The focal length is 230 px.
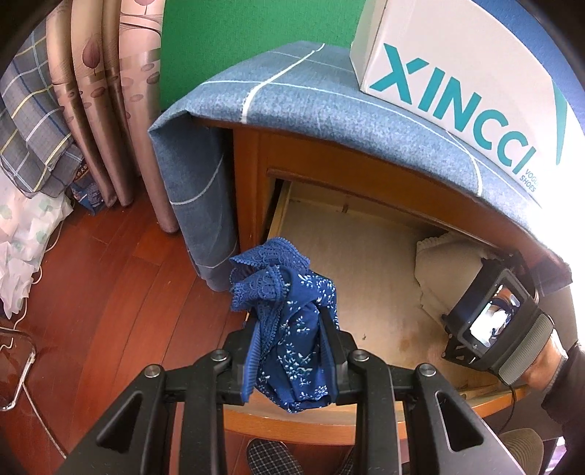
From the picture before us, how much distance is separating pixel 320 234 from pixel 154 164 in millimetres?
365

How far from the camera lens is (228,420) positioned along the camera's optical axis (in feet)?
0.33

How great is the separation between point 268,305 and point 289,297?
1.0 cm

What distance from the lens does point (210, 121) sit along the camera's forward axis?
8.8 centimetres

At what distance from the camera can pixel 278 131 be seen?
9.0 centimetres

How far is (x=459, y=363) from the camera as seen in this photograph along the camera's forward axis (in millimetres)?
173

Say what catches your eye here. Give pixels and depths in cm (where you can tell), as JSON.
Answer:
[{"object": "open drawer", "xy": [366, 252], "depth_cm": 32.7}, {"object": "white garment", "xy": [439, 263], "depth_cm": 28.6}, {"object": "checked slipper", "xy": [271, 457]}, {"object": "blue cloth", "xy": [311, 99], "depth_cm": 8.4}, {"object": "white shoe box", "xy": [457, 73]}]

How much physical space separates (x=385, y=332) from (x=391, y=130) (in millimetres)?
259

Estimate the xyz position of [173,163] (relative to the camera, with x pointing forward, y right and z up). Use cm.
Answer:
(11.8, -7.2, 5.5)

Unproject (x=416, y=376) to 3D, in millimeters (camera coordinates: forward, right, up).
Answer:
(61, 45, -44)

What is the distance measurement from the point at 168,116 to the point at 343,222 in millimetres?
303

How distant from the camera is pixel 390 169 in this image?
155 millimetres

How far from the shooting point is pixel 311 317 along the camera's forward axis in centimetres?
9.8

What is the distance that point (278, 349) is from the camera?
0.303 ft

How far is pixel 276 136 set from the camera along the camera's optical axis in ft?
0.51

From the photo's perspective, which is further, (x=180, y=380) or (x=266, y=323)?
(x=266, y=323)

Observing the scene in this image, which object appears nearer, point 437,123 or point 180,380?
point 180,380

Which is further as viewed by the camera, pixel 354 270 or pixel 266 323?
pixel 354 270
